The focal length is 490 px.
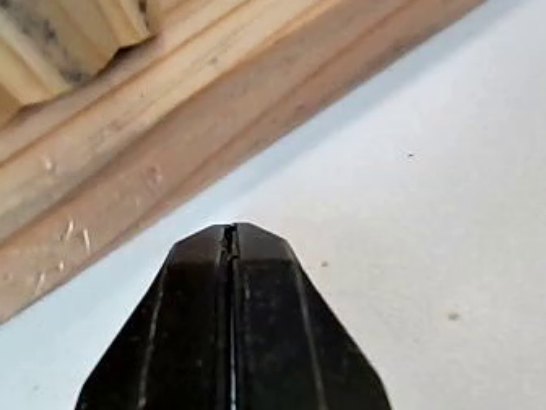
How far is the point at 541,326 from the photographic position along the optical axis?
0.360 feet

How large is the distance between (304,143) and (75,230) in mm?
61

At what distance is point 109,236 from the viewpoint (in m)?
0.110

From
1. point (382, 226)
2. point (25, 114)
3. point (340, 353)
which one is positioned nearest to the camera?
point (340, 353)

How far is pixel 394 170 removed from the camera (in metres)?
0.124

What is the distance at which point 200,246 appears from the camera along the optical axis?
8.0cm

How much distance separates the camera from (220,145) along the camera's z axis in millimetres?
114

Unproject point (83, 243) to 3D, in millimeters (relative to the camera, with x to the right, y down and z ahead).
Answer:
(-42, 9, 106)

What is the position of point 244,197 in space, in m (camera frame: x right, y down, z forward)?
(-0.007, -0.002, 0.120)

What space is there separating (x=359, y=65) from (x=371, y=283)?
56 millimetres

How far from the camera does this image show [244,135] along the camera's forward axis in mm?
117

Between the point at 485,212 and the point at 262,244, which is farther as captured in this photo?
the point at 485,212

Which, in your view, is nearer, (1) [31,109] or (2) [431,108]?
(1) [31,109]

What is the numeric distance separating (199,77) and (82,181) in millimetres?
31

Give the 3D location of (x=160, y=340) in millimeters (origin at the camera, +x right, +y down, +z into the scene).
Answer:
(-15, 18, 63)

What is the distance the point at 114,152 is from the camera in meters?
0.095

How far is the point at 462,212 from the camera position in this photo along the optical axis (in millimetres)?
120

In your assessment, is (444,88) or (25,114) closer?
(25,114)

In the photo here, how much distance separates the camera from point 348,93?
135mm

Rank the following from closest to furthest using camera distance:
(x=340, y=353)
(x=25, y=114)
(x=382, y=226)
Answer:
(x=340, y=353) < (x=25, y=114) < (x=382, y=226)

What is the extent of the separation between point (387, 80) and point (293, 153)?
34 millimetres

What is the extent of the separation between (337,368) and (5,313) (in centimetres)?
8.0

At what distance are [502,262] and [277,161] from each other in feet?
0.182
